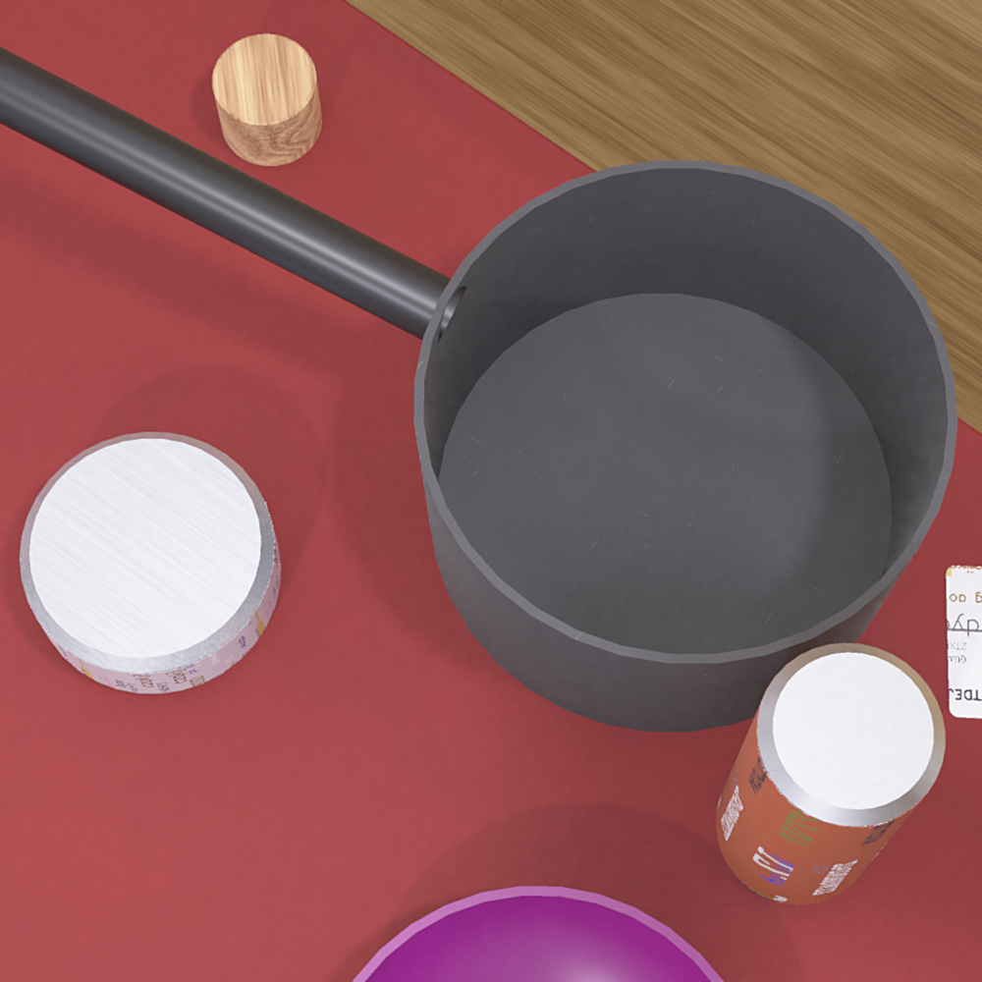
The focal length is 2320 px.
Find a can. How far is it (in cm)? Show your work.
Location: (828, 772)
Opposite edges: (745, 739), (911, 811)
Span in pixels = sqrt((911 - 745)^2 + (811 - 739)^2) = 181 px
Actual span ≈ 5.2 cm
Depth = focal length * actual span / span in pixels = 2320 * 5.2 / 181 = 66.7 cm
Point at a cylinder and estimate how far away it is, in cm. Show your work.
Location: (267, 99)
Opposite edges: (254, 36), (282, 163)
Span in pixels = sqrt((282 - 254)^2 + (163 - 36)^2) = 130 px
Actual span ≈ 4.7 cm
Depth = focal length * actual span / span in pixels = 2320 * 4.7 / 130 = 83.9 cm
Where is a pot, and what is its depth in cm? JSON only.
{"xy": [622, 409], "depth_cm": 82.2}
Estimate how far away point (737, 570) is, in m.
0.80
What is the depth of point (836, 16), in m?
1.01
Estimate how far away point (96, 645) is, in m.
0.76
